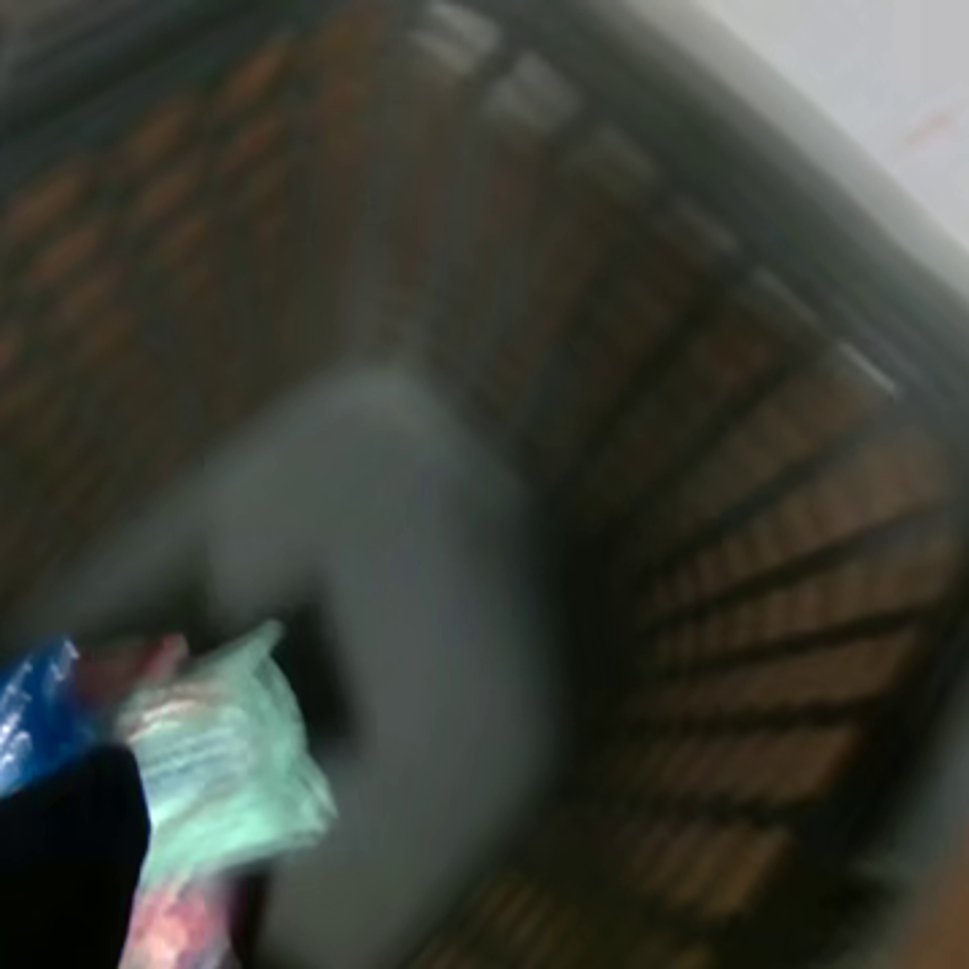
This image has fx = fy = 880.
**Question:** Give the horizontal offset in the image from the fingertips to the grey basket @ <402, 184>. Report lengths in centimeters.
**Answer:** 6.3cm left

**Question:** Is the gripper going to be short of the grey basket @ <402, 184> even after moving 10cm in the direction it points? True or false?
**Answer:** true

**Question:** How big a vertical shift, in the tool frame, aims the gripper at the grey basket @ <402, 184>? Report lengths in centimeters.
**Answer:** 2.6cm up

